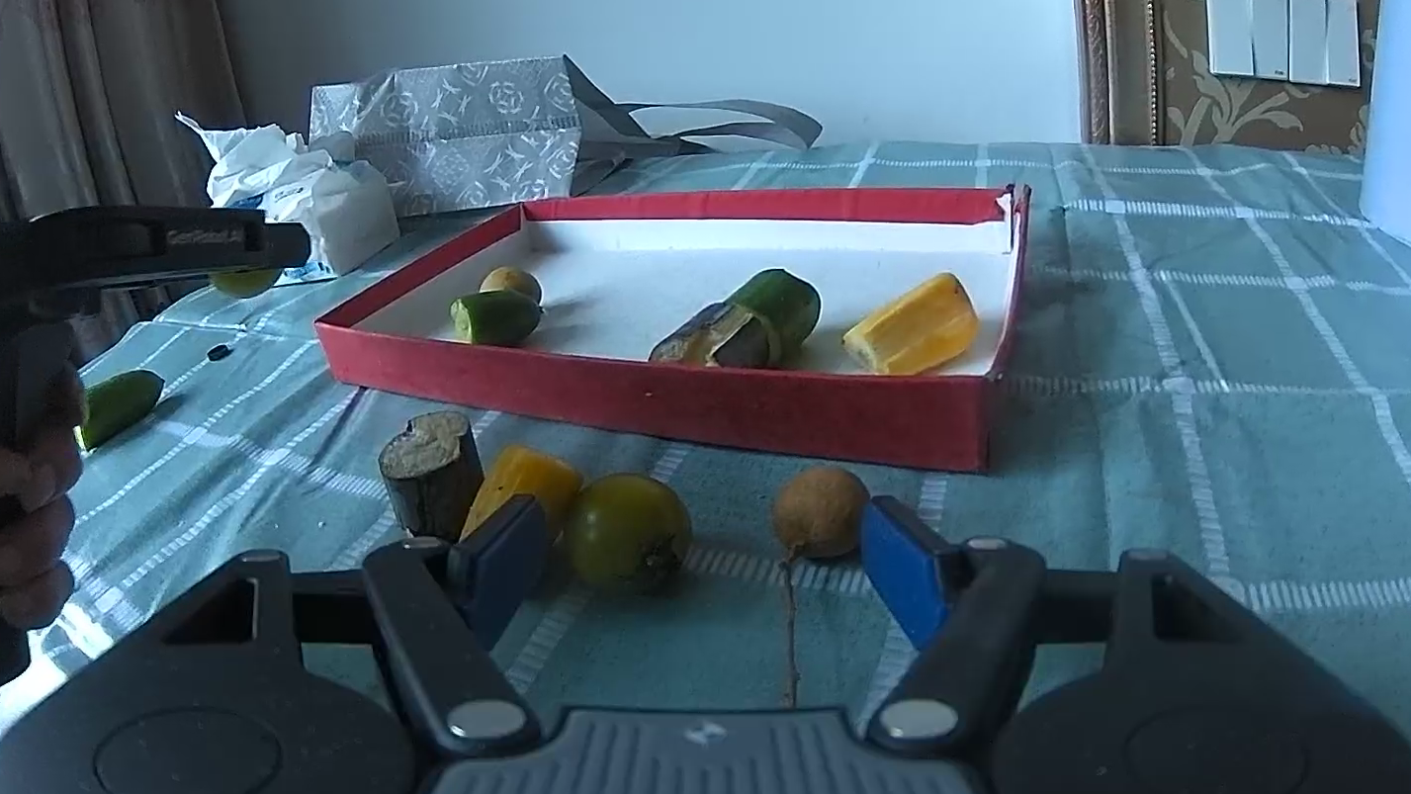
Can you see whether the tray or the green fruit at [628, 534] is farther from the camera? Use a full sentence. Of the tray and the green fruit at [628, 534], the one sitting further away is the tray.
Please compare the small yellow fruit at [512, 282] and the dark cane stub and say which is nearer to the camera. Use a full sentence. Measured from the camera, the closer of the small yellow fruit at [512, 282] and the dark cane stub is the dark cane stub.
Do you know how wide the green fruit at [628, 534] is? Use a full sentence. Side to side, the width of the green fruit at [628, 534] is about 3.4 centimetres.
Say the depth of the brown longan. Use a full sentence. Measured from the camera, the brown longan is 19.3 centimetres away.
